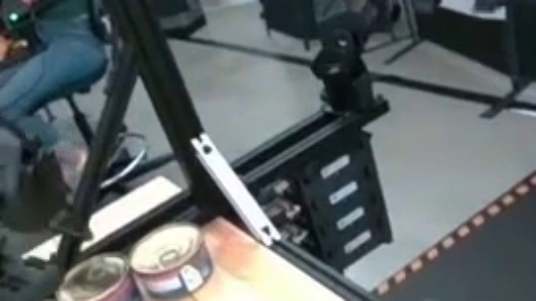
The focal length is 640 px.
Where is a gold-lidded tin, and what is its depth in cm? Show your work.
Position in the image: (169, 260)
Edge pixels: (135, 275), (206, 250)
Size in the image = √((206 - 135)² + (275 - 250)²) = 75 px
Physical size ≈ 8.0 cm
Distance = focal length · physical size / size in the image = 640 · 8.0 / 75 = 68.3 cm
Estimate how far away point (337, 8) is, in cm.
79.1
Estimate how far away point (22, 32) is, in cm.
236.0
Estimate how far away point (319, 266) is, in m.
0.65
